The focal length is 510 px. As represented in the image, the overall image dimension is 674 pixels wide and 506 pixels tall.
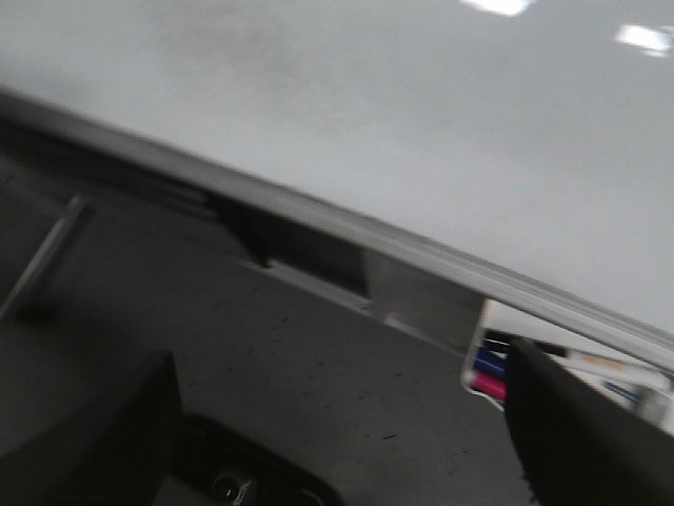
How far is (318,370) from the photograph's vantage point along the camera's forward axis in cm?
110.6

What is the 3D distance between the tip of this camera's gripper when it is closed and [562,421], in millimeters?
46

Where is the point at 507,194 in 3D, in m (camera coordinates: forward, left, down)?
(0.261, -0.084, -0.024)

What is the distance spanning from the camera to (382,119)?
10.53 inches

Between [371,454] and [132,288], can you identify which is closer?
[371,454]

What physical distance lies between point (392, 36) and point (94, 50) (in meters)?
0.19

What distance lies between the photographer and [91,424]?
0.271 feet

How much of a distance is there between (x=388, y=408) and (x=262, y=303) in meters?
0.36

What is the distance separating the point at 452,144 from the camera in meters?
0.26

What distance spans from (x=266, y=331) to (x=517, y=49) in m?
0.99

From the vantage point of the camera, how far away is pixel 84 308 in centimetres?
119.9

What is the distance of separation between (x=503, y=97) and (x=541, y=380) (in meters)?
0.17

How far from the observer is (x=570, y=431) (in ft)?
0.29

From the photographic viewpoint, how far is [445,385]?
1.07m

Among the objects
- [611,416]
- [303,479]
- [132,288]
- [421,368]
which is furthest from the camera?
[132,288]

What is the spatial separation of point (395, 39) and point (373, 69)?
0.02m

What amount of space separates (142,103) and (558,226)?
0.826ft

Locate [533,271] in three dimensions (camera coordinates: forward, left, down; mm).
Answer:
(276, -102, 16)

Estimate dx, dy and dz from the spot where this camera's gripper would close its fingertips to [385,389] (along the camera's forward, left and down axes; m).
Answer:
(0.964, -0.093, 0.277)

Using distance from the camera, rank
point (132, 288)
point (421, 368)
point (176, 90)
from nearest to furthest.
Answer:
point (176, 90) → point (421, 368) → point (132, 288)

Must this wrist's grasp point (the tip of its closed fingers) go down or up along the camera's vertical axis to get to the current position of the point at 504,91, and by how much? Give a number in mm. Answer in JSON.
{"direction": "up", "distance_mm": 101}

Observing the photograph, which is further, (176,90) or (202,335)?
(202,335)

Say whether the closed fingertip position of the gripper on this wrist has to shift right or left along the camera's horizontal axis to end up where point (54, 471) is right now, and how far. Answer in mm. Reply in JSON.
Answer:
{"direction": "left", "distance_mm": 39}

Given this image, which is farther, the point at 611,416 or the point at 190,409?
the point at 190,409

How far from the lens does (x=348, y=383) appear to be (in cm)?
109.2

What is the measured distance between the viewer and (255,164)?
1.023 feet

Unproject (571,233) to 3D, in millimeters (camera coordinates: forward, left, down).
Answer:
(258, -115, -4)
